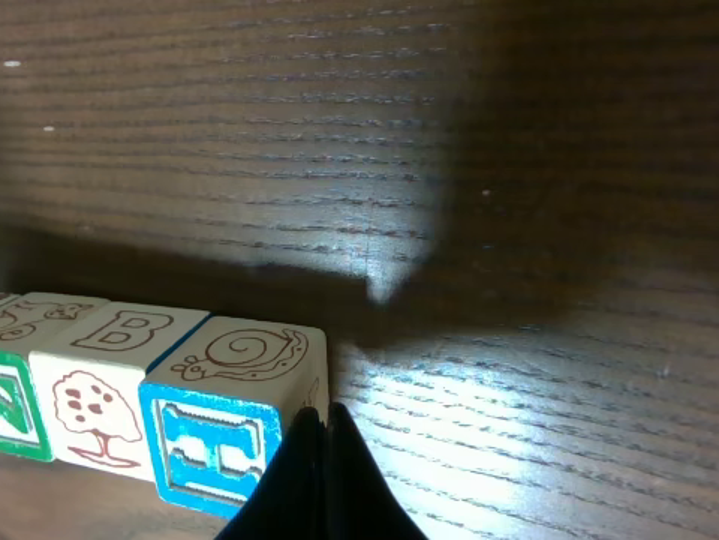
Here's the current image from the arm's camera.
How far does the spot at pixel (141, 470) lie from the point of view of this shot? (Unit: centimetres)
The spot at pixel (141, 470) sits about 10 centimetres away.
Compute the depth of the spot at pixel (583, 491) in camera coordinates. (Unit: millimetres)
104 millimetres from the camera.
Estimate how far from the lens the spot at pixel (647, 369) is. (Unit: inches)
About 4 inches from the camera.
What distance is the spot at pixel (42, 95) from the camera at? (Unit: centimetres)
Looks like 11 centimetres.
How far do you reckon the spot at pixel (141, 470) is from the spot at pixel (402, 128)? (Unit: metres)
That's roughly 0.09 metres.
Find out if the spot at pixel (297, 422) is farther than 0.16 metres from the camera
no
